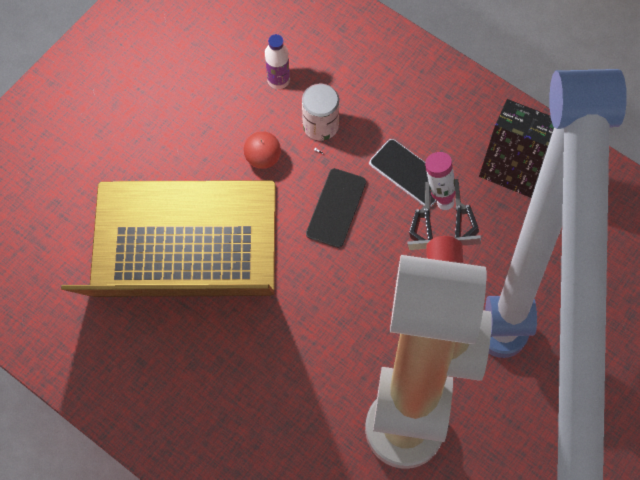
1. Work out how far the phone at (402, 169) is from the laptop at (182, 239). [m] Roughly is fine. Just the number.
0.5
2. how far away is the bottle at (277, 62) from the spot at pixel (428, 445)
[m] Roughly is fine. Just the number.
0.8
3. The spot at pixel (113, 293) is less than 3 m from camera, true?
Yes
